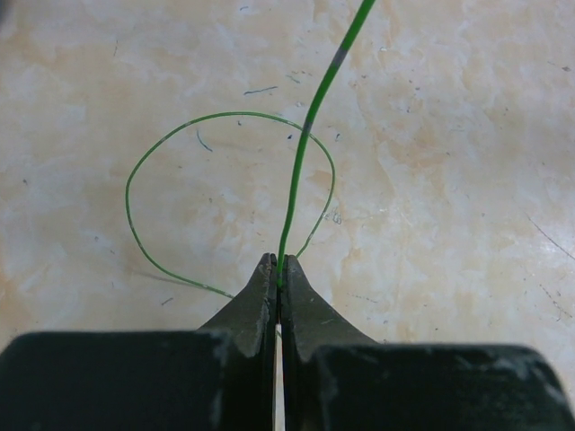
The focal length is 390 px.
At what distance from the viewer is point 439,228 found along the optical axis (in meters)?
0.274

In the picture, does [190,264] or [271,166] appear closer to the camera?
[190,264]

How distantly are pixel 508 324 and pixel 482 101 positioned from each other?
0.169 m

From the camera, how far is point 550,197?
0.974 feet

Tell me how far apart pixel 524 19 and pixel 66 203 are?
384 mm

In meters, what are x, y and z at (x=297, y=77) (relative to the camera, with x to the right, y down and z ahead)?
(0.007, -0.099, 0.277)

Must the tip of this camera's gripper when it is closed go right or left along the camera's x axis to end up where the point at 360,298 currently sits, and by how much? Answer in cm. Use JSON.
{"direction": "right", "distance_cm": 5.0}

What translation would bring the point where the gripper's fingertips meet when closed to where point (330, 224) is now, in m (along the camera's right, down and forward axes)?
(0.031, -0.013, 0.110)

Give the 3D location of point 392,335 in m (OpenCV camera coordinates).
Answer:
(0.067, 0.077, 0.251)

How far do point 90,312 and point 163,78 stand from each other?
156 mm

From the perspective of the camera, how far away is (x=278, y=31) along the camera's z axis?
0.927 feet

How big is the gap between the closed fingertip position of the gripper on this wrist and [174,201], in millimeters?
119

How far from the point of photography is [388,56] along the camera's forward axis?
0.296 m

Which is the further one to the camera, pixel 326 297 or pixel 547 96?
pixel 547 96

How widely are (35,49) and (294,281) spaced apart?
0.247m

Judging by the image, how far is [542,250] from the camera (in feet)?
0.938

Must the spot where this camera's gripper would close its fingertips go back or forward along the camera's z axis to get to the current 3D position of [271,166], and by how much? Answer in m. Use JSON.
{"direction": "forward", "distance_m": 0.110}

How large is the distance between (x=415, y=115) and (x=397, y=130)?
21 millimetres

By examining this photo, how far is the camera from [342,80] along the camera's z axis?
0.284 m

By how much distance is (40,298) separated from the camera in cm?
21.6

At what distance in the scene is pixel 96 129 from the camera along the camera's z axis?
24.2cm

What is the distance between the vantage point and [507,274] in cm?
27.6

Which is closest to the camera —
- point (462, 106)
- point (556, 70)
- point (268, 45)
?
point (268, 45)

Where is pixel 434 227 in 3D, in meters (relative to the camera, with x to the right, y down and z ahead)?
(0.103, 0.008, 0.273)

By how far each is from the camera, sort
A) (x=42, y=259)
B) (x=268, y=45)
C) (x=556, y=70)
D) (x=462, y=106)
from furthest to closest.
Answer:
(x=556, y=70) → (x=462, y=106) → (x=268, y=45) → (x=42, y=259)

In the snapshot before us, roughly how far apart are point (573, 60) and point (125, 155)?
369 millimetres

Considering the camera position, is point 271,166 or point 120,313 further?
point 271,166
